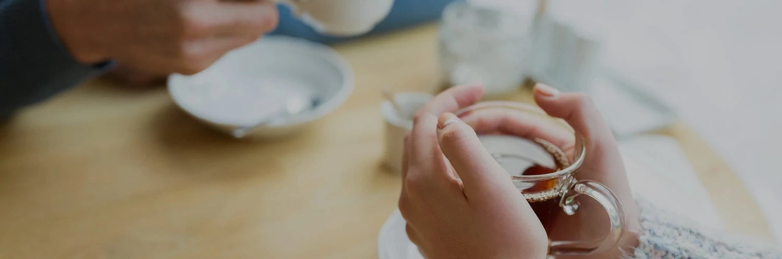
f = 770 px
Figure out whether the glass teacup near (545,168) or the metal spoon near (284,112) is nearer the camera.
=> The glass teacup.
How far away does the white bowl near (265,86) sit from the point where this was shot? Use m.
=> Roughly 0.673 meters.
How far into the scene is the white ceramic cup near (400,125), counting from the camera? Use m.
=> Roughly 0.557 meters.
